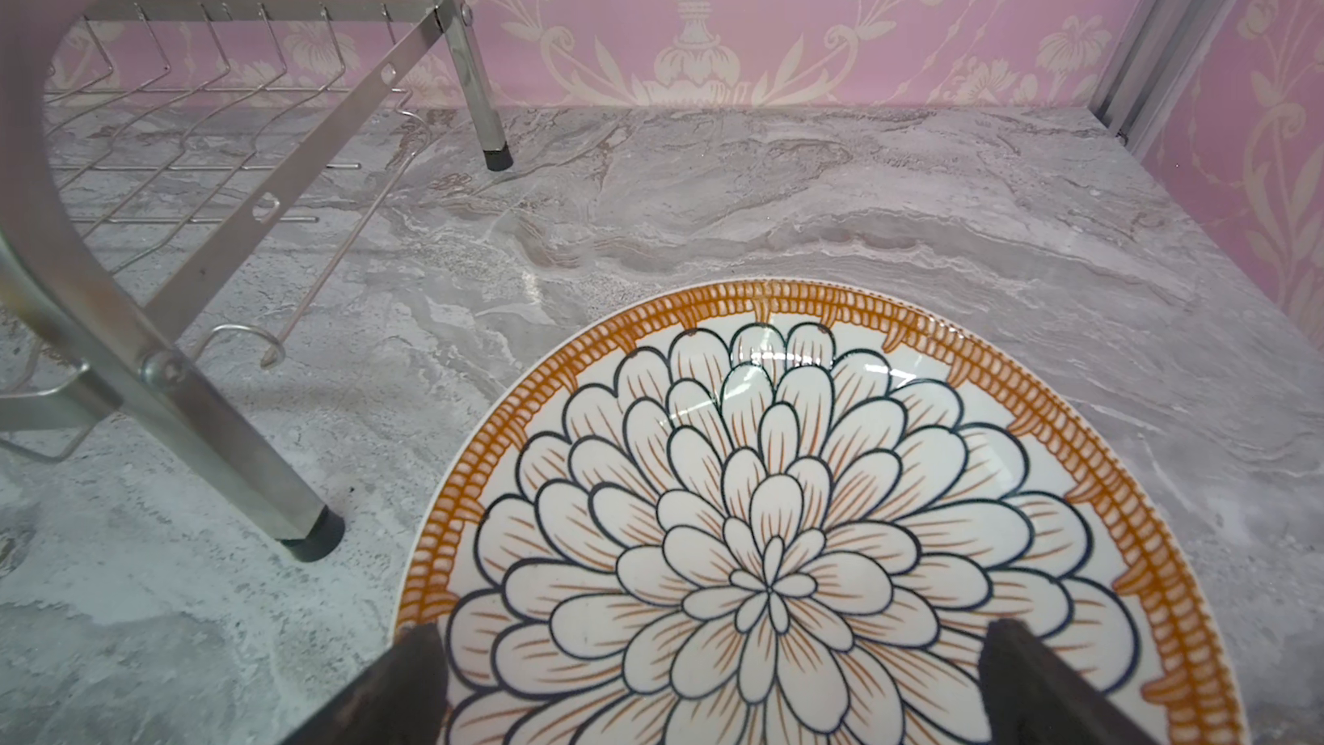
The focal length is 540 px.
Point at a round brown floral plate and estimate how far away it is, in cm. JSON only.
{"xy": [741, 522], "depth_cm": 19.0}
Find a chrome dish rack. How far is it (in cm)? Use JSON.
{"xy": [84, 334], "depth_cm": 11.9}
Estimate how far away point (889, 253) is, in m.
0.289
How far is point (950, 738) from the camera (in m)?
0.150
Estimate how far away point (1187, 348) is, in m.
0.245
